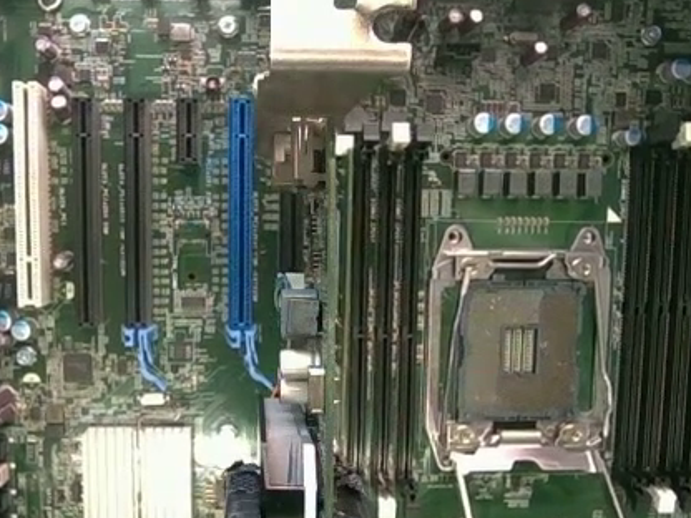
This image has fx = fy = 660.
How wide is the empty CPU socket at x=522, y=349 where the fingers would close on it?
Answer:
5.5 centimetres
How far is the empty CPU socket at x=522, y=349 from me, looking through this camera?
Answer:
27.1 centimetres
